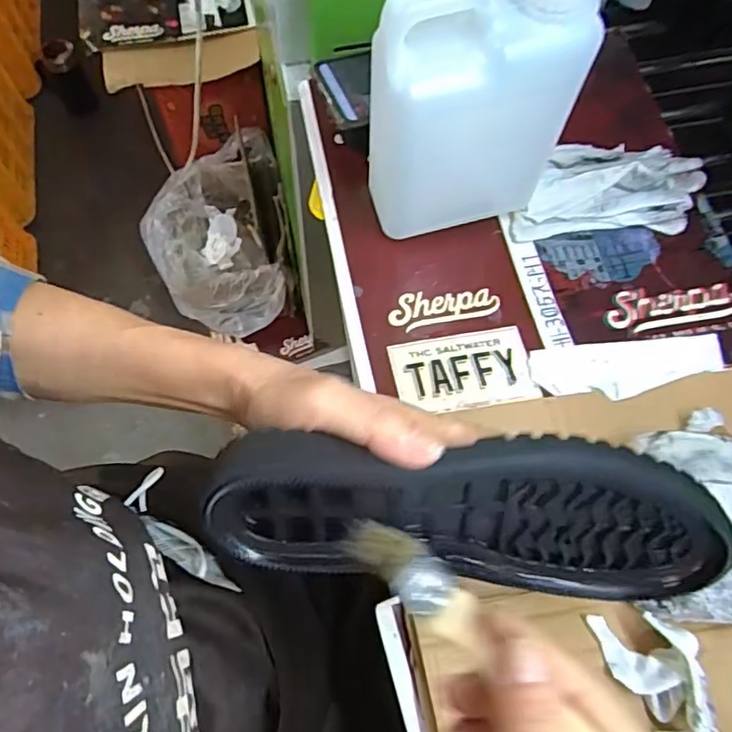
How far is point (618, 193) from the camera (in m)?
0.473
